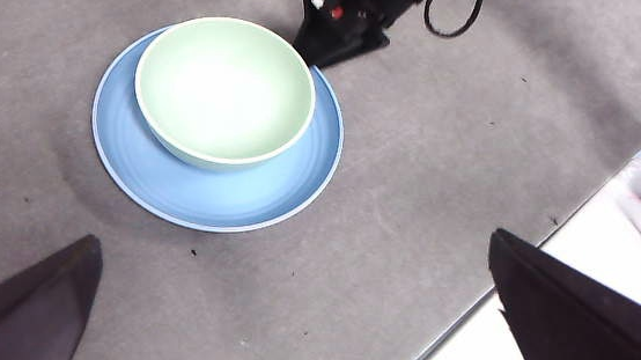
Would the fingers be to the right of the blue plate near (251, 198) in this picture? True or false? True.
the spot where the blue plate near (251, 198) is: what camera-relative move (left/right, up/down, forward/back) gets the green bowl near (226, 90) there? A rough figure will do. Right: 1 inch, down: 3 inches, back: 2 inches.
